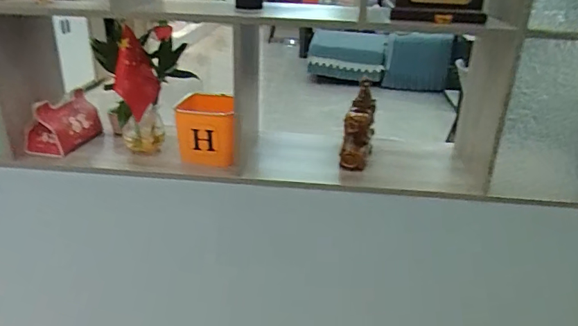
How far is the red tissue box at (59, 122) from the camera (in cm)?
119.4
